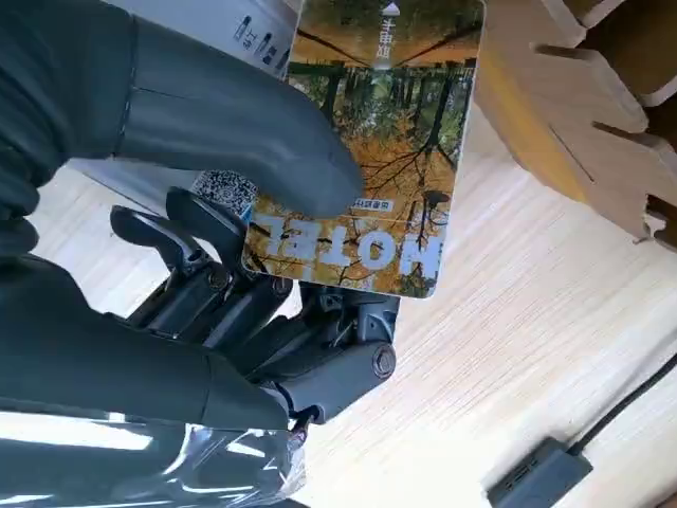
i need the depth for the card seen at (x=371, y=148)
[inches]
about 4.8 inches

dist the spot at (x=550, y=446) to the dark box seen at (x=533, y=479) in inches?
about 1.1 inches

